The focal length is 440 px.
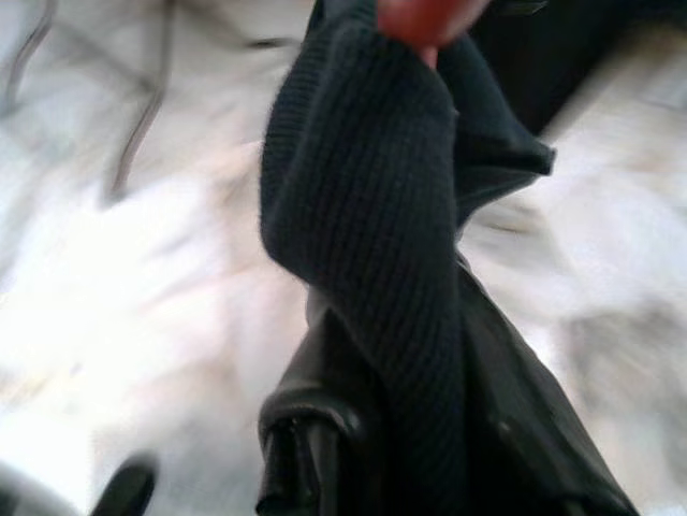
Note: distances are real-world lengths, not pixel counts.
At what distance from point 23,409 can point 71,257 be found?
0.282 meters

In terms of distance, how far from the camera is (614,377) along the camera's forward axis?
808 mm

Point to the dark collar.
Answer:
(366, 192)

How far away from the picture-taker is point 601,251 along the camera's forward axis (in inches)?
35.18

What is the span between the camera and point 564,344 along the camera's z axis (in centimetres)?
81.8

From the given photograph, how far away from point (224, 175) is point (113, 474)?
0.591 m

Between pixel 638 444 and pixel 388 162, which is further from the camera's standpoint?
pixel 638 444

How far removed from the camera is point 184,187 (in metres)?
0.922

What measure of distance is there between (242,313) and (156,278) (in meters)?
0.185

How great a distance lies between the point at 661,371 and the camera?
0.815 meters

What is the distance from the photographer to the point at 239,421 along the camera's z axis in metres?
0.717

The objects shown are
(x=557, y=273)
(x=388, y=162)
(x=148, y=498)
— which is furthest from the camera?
(x=557, y=273)

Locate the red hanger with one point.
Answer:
(429, 16)

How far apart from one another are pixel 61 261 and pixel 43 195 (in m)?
0.172

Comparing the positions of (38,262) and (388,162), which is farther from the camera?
(38,262)

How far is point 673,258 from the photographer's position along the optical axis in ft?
2.934

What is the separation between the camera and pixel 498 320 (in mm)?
65

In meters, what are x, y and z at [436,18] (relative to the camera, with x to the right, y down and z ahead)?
(0.014, -0.035, 0.065)

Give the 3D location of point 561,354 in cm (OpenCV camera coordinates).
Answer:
(41.1, 19.7, 81.3)
